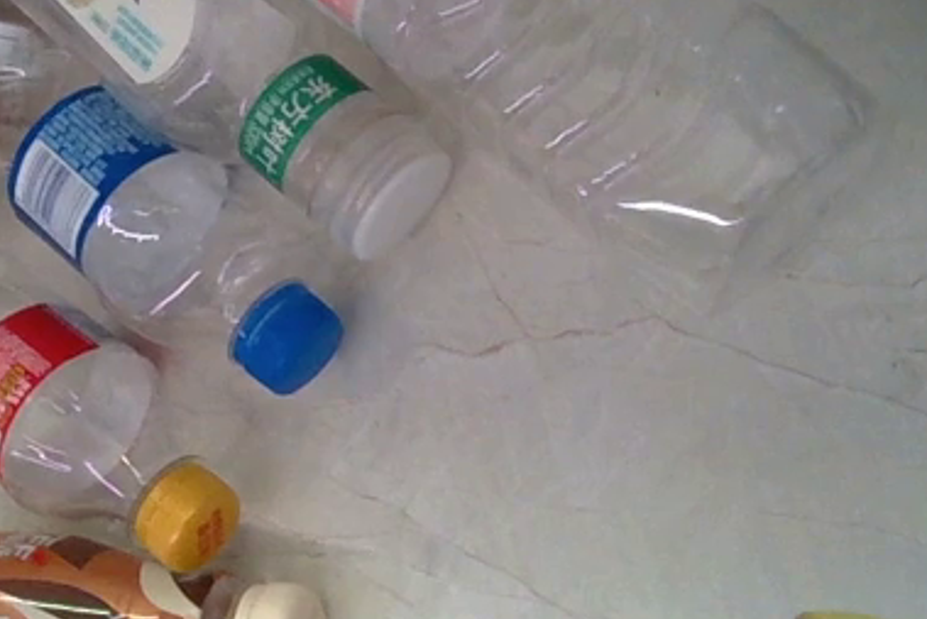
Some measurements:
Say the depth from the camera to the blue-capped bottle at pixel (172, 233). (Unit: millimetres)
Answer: 281 mm
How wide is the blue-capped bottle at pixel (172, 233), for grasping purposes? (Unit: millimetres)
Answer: 56 mm
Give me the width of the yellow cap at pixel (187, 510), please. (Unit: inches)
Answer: 1.1 in
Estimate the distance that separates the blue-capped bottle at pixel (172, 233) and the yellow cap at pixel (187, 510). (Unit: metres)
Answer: 0.081 m
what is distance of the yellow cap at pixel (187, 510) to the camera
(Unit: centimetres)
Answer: 28.1 cm
